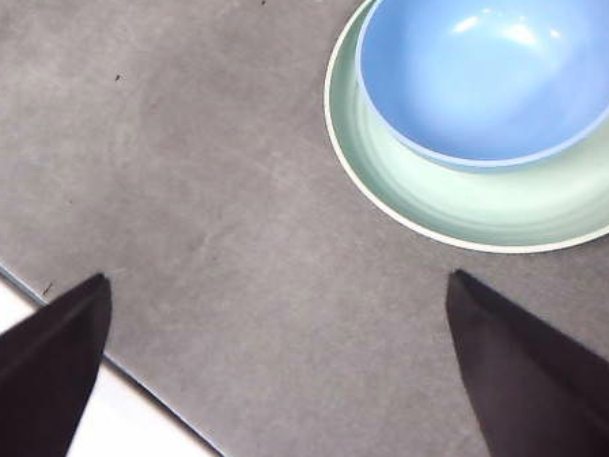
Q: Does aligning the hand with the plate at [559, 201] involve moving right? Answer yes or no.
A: Yes
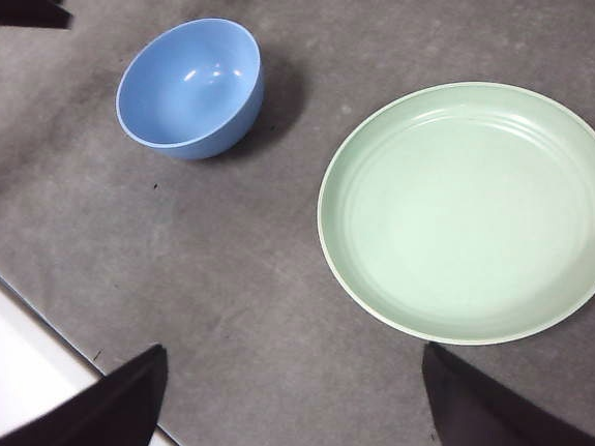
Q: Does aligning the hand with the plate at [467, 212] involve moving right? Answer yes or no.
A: Yes
